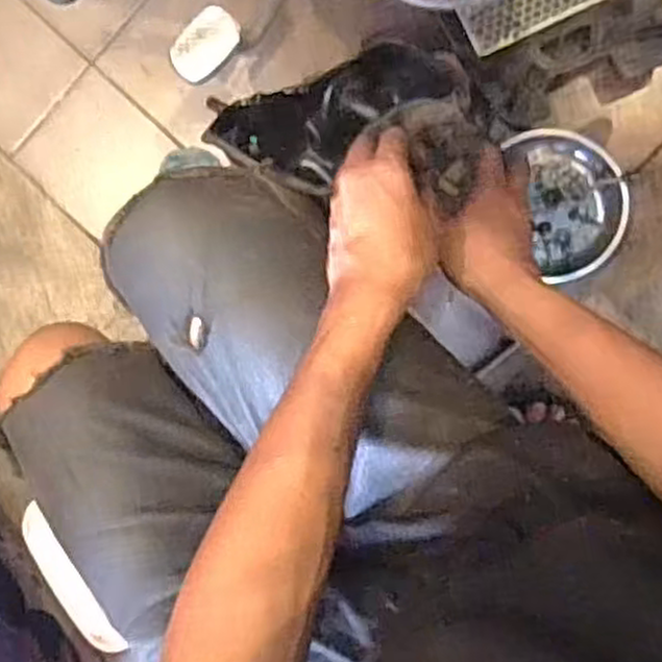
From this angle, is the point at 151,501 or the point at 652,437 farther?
the point at 151,501

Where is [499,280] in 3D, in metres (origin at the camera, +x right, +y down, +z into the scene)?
(0.118, -0.035, 0.547)

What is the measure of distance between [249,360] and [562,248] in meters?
0.416

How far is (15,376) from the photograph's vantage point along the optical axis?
2.009 feet

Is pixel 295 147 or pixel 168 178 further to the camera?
pixel 295 147

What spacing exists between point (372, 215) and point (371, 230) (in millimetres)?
11

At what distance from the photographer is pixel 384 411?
0.497 m

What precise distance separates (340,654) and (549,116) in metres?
0.575

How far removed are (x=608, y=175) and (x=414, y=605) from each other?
1.668 feet

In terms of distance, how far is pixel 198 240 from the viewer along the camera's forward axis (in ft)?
1.690

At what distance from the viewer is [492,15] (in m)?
0.767

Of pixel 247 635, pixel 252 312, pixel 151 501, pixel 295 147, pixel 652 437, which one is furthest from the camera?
pixel 295 147

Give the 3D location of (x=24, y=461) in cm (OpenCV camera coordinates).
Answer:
(-24.4, 10.3, 61.4)

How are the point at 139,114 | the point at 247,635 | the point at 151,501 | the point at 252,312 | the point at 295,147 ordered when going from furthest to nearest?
the point at 139,114 > the point at 295,147 > the point at 151,501 > the point at 252,312 > the point at 247,635

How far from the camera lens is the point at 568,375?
50.8 cm

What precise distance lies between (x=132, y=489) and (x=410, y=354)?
22.9 centimetres

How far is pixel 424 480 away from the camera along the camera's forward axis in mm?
492

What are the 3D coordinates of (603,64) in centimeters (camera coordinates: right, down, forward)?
(27.8, -27.4, 79.2)

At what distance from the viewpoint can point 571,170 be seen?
79.7 cm

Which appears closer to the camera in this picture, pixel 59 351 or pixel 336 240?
pixel 336 240

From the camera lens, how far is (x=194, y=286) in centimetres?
51.6

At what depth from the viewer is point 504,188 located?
583 mm

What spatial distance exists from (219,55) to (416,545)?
1.204 ft
